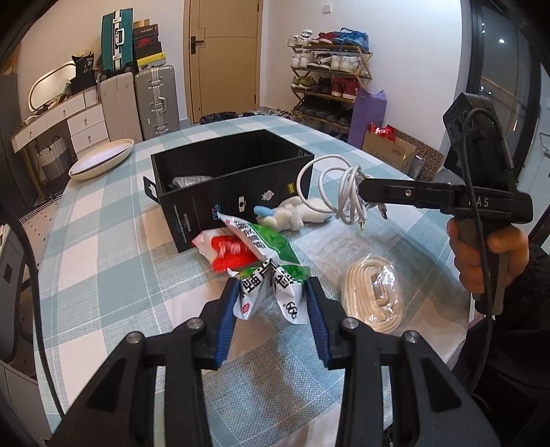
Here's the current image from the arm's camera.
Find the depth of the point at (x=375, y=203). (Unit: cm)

15.6 centimetres

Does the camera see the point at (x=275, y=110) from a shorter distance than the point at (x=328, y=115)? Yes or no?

No

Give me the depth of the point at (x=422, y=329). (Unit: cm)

15.2 centimetres

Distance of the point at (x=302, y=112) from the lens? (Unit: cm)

163.4 centimetres

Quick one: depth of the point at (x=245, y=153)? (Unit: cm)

31.2 centimetres

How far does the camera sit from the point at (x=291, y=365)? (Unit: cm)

13.7 centimetres

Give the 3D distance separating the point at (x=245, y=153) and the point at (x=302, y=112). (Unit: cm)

162.4 centimetres

